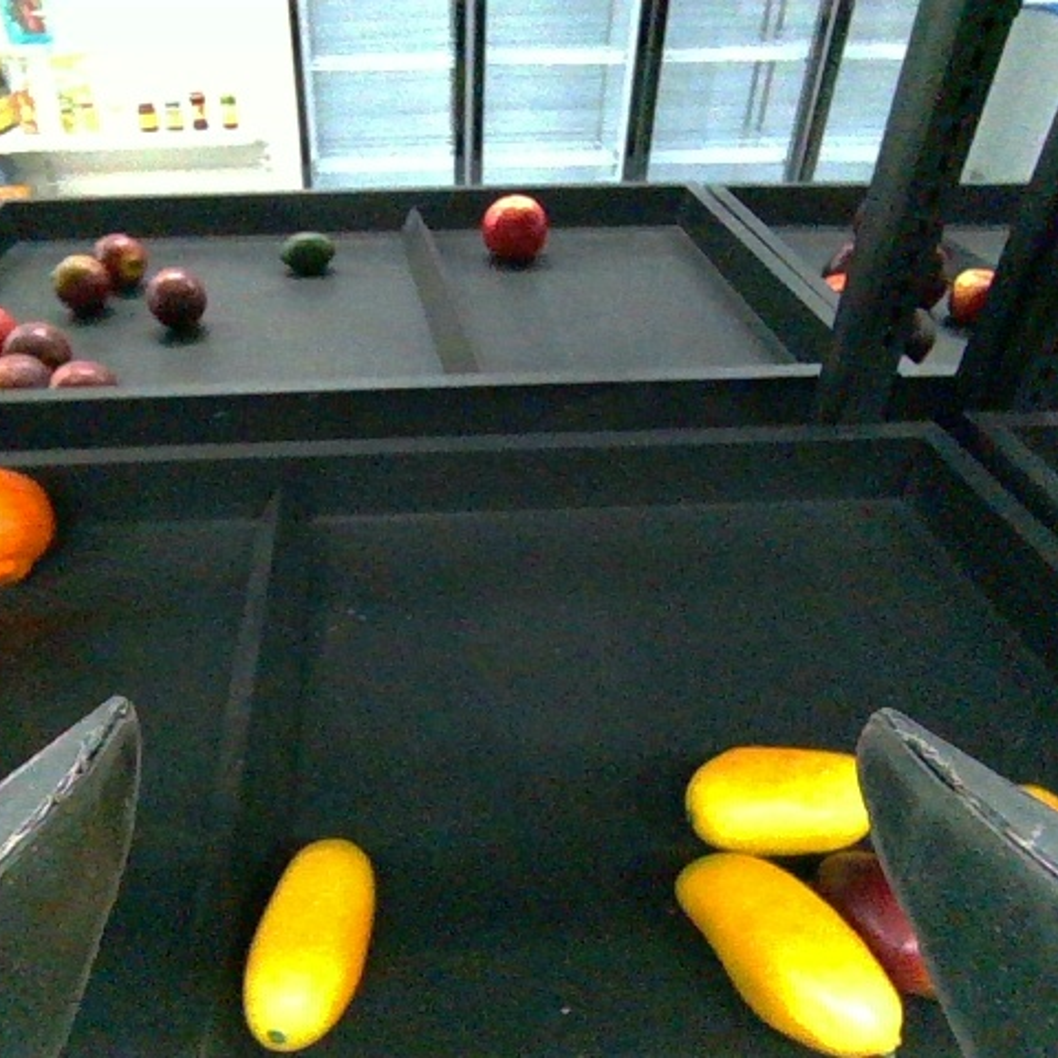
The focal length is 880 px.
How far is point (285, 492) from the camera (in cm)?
81.0
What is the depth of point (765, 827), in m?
0.51
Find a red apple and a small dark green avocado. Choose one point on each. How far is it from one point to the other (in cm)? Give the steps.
Red apple: at (514, 225), depth ≈ 135.1 cm
Small dark green avocado: at (309, 254), depth ≈ 134.2 cm
Offset across the image ≈ 31.8 cm
Depth offset = 135.1 - 134.2 = 0.9 cm
Total distance = sqrt(offset across the image^2 + depth offset^2) = sqrt(31.8^2 + 0.9^2) = 31.8 cm
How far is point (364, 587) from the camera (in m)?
0.76
